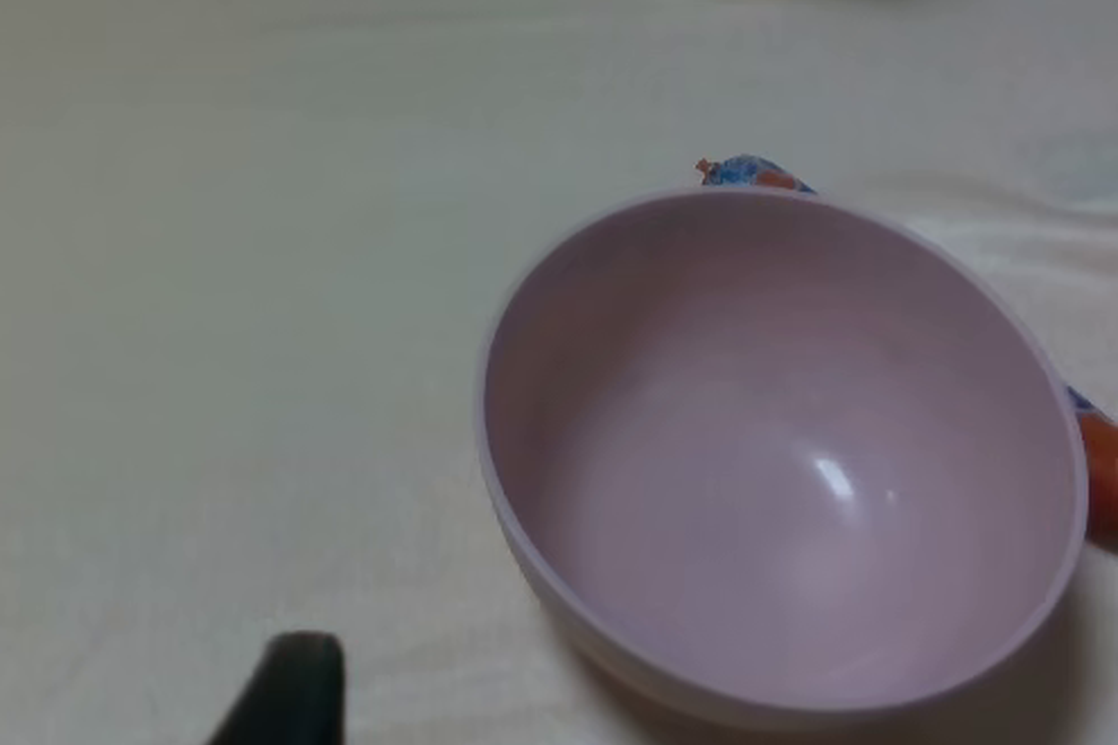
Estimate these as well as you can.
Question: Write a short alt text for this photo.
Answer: A pink bowl sits on a pale surface, with something blue and orange partly hidden behind it.

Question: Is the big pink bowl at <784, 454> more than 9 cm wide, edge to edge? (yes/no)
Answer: Yes

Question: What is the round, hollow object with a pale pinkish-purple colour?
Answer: It is an empty bowl.

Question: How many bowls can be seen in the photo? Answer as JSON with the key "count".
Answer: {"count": 1}

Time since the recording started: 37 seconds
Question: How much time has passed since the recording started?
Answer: 37 seconds

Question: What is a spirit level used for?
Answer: It is used to check whether a surface is perfectly horizontal or vertical.

